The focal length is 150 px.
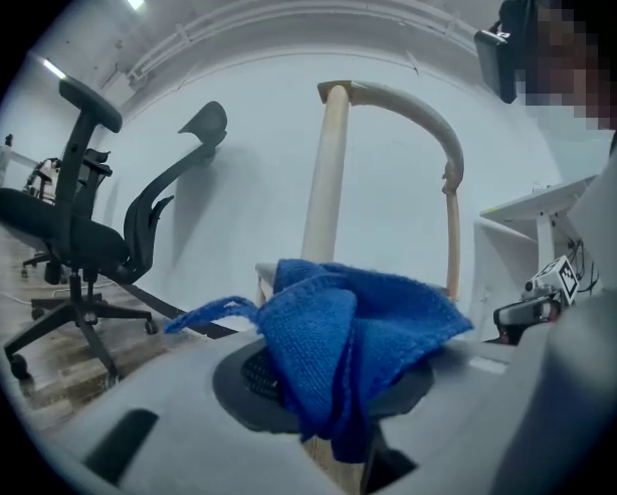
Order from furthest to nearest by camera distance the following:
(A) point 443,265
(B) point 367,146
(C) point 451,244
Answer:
(B) point 367,146 > (A) point 443,265 > (C) point 451,244

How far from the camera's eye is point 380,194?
1.977ft

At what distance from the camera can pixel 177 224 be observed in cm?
68.0

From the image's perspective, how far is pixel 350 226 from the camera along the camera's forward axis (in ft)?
1.97

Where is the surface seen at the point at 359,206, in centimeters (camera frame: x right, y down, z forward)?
(21.3, -17.2, 60.5)

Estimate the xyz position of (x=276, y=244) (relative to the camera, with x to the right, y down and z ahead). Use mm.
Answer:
(-131, -11, 620)

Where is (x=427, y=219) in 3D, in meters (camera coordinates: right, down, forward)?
(0.538, -0.127, 0.571)

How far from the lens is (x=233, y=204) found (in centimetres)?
66.0

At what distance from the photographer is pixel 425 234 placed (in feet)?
1.85

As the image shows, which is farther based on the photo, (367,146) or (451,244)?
(367,146)

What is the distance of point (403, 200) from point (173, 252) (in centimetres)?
117.2

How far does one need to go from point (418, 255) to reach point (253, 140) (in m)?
0.99

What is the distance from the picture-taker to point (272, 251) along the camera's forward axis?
2.028 feet

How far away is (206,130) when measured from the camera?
600mm

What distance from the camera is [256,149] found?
68.9 centimetres

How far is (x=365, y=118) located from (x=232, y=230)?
2.995 feet

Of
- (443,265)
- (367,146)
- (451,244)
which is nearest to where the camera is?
(451,244)

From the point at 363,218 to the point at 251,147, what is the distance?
26.59 inches

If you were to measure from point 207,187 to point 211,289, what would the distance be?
1.689ft

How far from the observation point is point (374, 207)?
0.60 metres

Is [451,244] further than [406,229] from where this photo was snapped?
No

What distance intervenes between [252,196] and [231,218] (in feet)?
0.46

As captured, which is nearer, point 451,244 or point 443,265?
point 451,244
